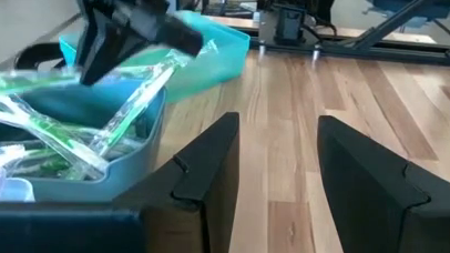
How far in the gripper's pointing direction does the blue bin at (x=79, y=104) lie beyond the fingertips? 11.7 inches
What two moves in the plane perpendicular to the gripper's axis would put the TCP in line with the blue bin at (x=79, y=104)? Left by 8.4 inches, down by 5.0 inches
